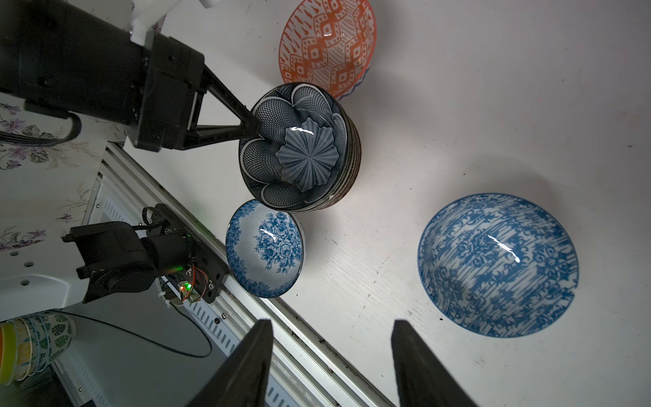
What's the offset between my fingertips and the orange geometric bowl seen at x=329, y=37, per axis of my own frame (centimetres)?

right 0.0, up 13.4, forward 28.7

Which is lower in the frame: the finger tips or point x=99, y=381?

point x=99, y=381

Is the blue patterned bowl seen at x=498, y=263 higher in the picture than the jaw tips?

yes

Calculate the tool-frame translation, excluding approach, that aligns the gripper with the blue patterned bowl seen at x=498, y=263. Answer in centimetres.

right 17.4, down 6.8

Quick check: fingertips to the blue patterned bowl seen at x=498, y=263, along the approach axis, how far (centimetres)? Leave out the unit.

12.1

